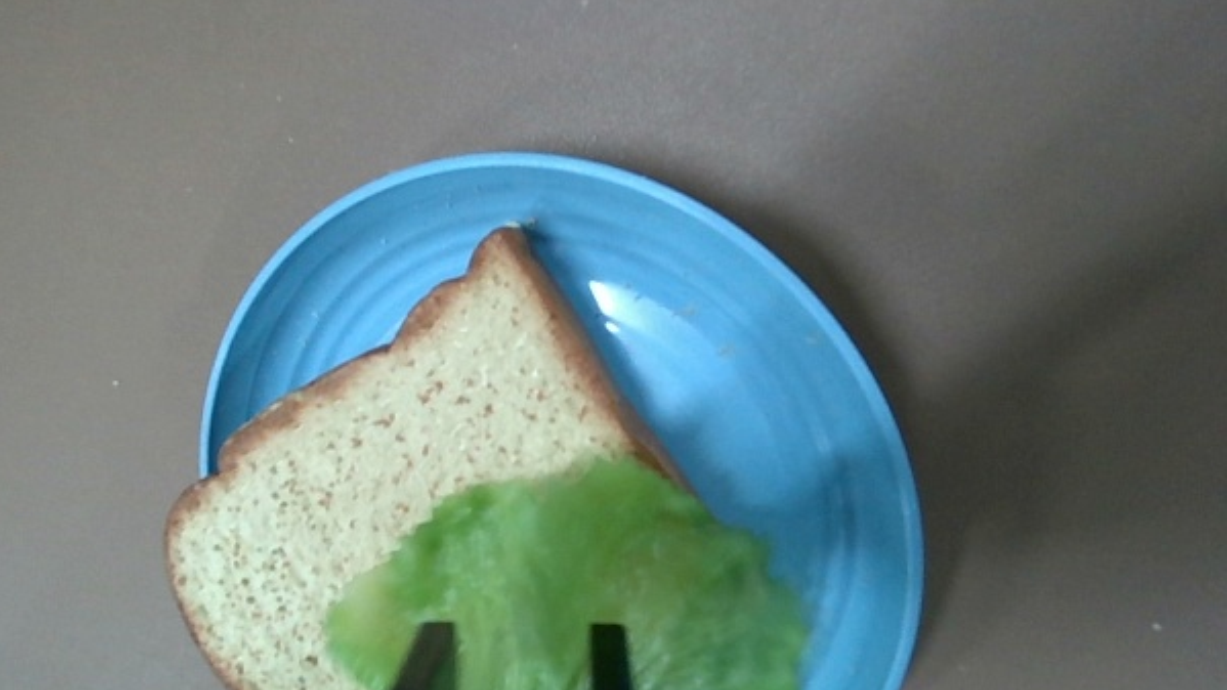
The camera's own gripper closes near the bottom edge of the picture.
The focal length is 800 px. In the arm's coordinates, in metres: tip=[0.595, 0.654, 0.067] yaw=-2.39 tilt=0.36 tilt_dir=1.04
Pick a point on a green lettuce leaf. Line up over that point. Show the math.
Green lettuce leaf: pixel (527, 564)
Spot straight below the gripper: (527, 667)
Offset right in the image: about -0.007 m
Offset up in the image: about 0.015 m
Image right, in the arm's axes = (cos(yaw), sin(yaw)) = (cos(-2.39), sin(-2.39)) = (-0.731, -0.683)
Image up, in the arm's axes = (-sin(yaw), cos(yaw)) = (0.683, -0.731)
Move = offset right * image right + offset up * image up = -0.007 * (-0.731, -0.683) + 0.015 * (0.683, -0.731) = (0.015, -0.006) m
Goal = tip + move = (0.595, 0.654) + (0.015, -0.006) = (0.610, 0.648) m
Length of the move = sqrt(0.015^2 + (-0.006)^2) = 0.016 m
Lined up already (within 0.02 m)? 0.016 < 0.02, so yes
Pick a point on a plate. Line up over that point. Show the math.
Plate: pixel (728, 355)
Spot straight below the gripper: (527, 667)
Offset right in the image: about 0.030 m
Offset up in the image: about 0.057 m
Image right, in the arm's axes = (cos(yaw), sin(yaw)) = (cos(-2.39), sin(-2.39)) = (-0.731, -0.683)
Image up, in the arm's axes = (-sin(yaw), cos(yaw)) = (0.683, -0.731)
Move = offset right * image right + offset up * image up = 0.030 * (-0.731, -0.683) + 0.057 * (0.683, -0.731) = (0.017, -0.062) m
Goal = tip + move = (0.595, 0.654) + (0.017, -0.062) = (0.612, 0.592) m
Length of the move = sqrt(0.017^2 + (-0.062)^2) = 0.064 m
Lined up already (within 0.02 m)? 0.064 >= 0.02, so no
